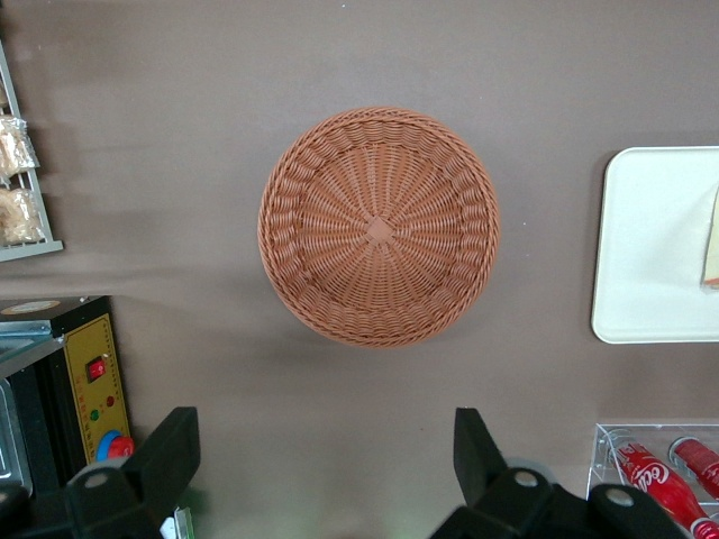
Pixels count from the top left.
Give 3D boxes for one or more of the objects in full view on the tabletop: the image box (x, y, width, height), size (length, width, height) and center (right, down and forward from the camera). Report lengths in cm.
1. round wicker basket: [258, 108, 242, 239]; [28.4, 28.4, 5.8]; [2.3, -5.0, 55.7] cm

